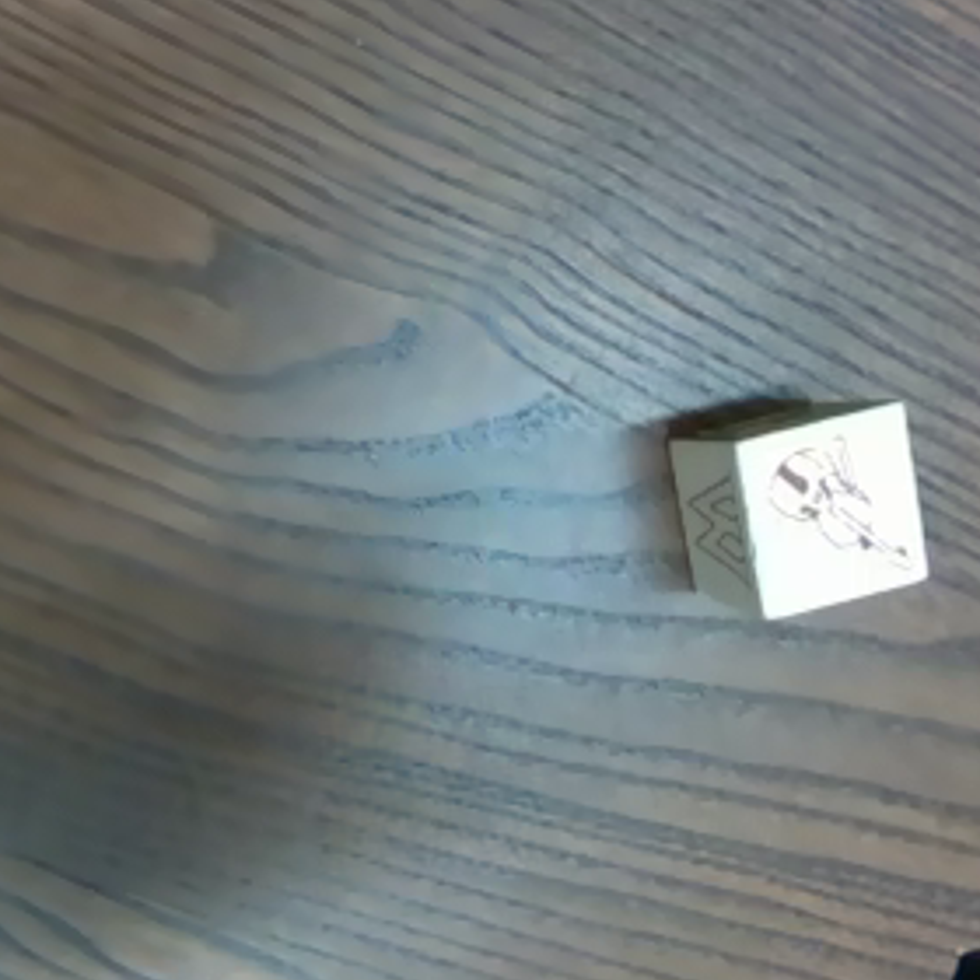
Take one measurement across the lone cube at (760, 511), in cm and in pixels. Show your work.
Actual size ~ 4.1 cm
Edges: (673, 524), (916, 489)
Size in the image = sqrt((916 - 673)**2 + (524 - 489)**2) = 246 px
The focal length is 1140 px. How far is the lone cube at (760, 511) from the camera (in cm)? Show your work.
Distance from the camera = focal length * actual size / size in the image = 1140 * 4.1 / 246 = 19.0 cm
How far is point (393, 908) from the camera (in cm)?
22.4
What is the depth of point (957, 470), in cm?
22.2
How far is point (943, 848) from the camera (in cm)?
23.4
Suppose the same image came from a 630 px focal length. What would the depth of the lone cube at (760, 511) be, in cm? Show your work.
Distance from the camera = focal length * actual size / size in the image = 630 * 4.1 / 246 = 10.5 cm
